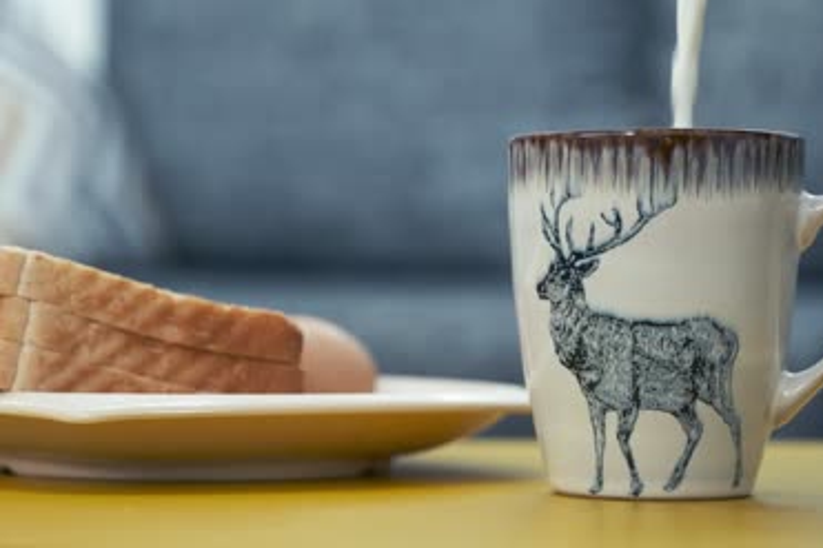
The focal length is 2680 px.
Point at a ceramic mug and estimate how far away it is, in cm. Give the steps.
Position in the image: (668, 302)
Edge pixels: (628, 493), (704, 129)
Size in pixels = √((704 − 628)² + (493 − 129)²) = 372 px
Real size ≈ 11.1 cm
Distance = focal length × real size ÷ size in pixels = 2680 × 11.1 ÷ 372 = 80.0 cm
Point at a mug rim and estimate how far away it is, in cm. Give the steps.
Position in the image: (655, 134)
Edge pixels: (509, 140), (799, 136)
Size in pixels = √((799 − 509)² + (140 − 136)²) = 290 px
Real size ≈ 8.6 cm
Distance = focal length × real size ÷ size in pixels = 2680 × 8.6 ÷ 290 = 79.5 cm
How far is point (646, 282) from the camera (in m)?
0.795
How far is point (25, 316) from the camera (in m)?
0.858
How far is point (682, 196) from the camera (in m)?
0.794
